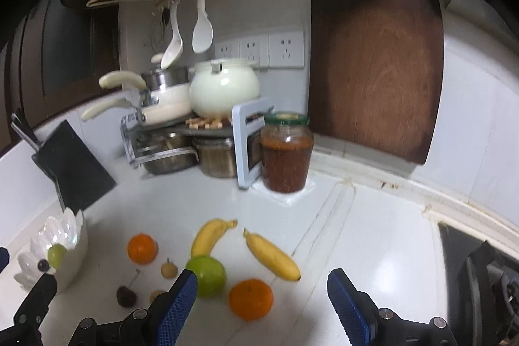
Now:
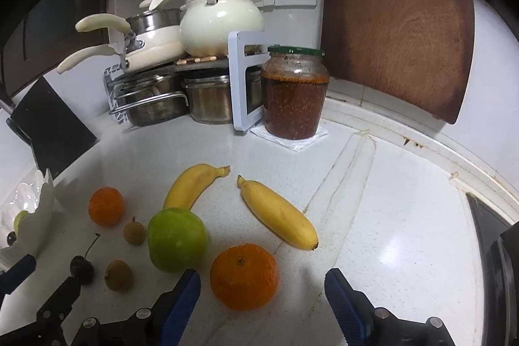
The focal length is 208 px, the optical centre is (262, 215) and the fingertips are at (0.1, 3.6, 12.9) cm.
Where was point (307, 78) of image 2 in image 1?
[296, 144]
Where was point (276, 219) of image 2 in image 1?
[271, 261]
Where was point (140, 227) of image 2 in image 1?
[174, 267]
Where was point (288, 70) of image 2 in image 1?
[280, 139]
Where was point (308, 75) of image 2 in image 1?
[296, 142]
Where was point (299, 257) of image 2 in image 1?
[287, 286]
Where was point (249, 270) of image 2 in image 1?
[254, 294]
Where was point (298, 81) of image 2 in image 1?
[288, 149]
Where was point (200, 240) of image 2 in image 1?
[221, 277]
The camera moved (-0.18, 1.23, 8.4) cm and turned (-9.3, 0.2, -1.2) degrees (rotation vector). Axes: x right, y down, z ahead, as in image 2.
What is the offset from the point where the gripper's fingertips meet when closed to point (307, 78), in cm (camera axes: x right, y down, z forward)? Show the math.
Same point in image 1: (296, 144)
Lens distortion: too large to triangulate
Estimated depth ~ 22.9 cm
Right of the camera ~ 6.1 cm
Down from the camera ~ -18.5 cm
From the fingertips = (right, down, depth) - fingertips = (6.1, -18.5, 22.9) - (0.1, 3.6, 12.9) = (6.0, -22.1, 10.0) cm
Between the fingers? no
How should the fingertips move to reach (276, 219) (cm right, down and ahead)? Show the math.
Same point in image 1: (271, 261)
Lens distortion: small
Without the rotation = (271, 261) rotated by (9.3, -0.2, 1.2) degrees = (269, 227)
Parallax in y = 227 - 219 = 8 px, too small to triangulate
Estimated depth ~ 17.2 cm
Right of the camera = (x - centre x) * depth / focal length = (276 - 262) * 17.2 / 208 = 1.2 cm
Down from the camera = (y - centre y) * depth / focal length = (219 - 215) * 17.2 / 208 = 0.3 cm
From the fingertips = (right, down, depth) - fingertips = (1.2, 0.3, 17.2) - (0.1, 3.6, 12.9) = (1.1, -3.3, 4.3) cm
Between the fingers? no
